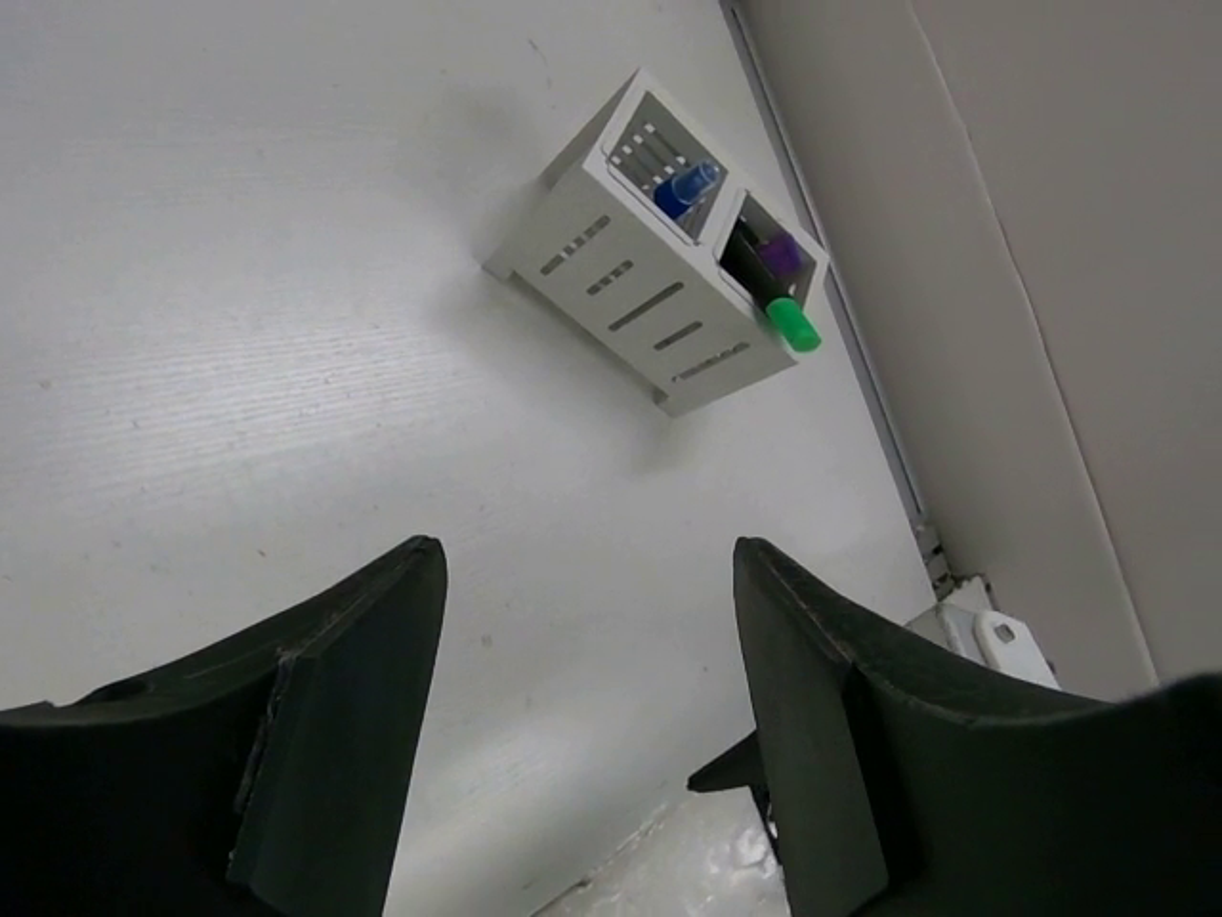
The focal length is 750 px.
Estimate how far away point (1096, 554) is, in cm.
69.5
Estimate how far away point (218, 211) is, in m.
0.427
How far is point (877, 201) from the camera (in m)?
0.763
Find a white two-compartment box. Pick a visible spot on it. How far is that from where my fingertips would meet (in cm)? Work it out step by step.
Where the fingertips would meet: pixel (587, 550), depth ≈ 14.9 cm
White two-compartment box: pixel (638, 277), depth ≈ 48.4 cm
Forward = object depth - fingertip depth = 48.4 - 14.9 = 33.5 cm
Right of the fingertips ≈ 2.0 cm
Down from the fingertips ≈ -14.0 cm
Straight-line distance = √(forward² + right² + down²) = √(33.5² + 2.0² + (-14.0)²) = 36.4 cm
